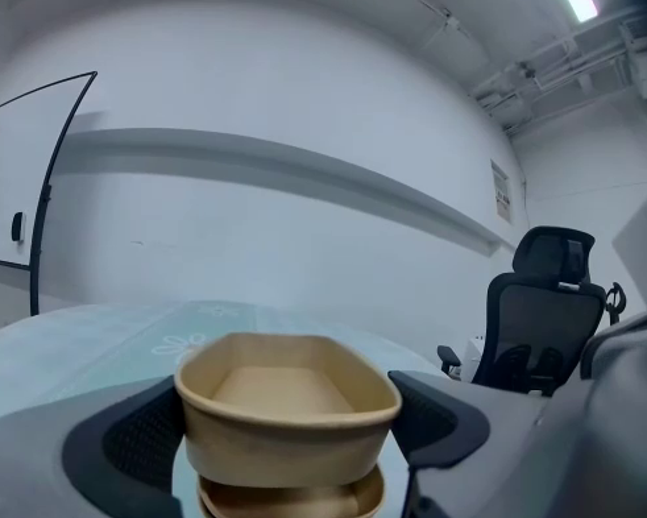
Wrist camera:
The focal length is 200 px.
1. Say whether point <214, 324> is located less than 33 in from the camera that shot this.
Yes
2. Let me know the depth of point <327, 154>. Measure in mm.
About 914 mm
